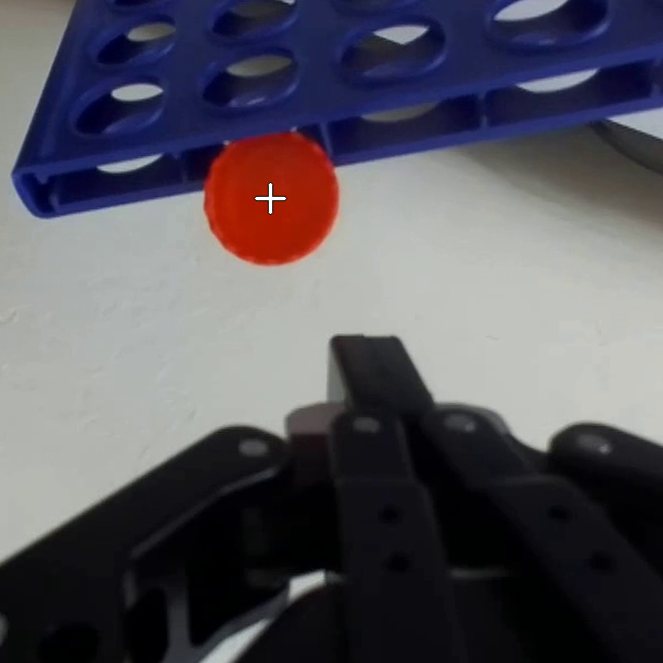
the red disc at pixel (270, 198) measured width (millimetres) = 31
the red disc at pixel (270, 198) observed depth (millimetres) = 188
